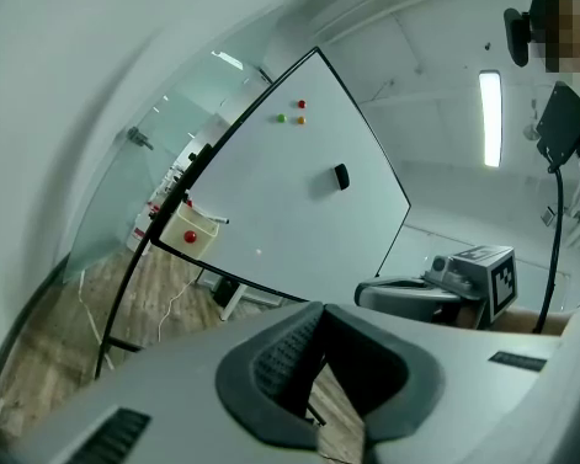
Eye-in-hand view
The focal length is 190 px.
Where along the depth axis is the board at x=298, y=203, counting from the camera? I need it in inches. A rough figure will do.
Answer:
Maybe 28 in.
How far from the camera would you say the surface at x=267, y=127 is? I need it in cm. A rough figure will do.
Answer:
Roughly 56 cm.
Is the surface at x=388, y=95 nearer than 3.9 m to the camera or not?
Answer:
yes
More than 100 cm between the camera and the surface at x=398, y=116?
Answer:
yes
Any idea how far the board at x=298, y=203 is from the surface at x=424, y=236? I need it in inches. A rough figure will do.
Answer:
About 127 in apart.
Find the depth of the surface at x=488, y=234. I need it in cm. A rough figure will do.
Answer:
It's roughly 208 cm from the lens.
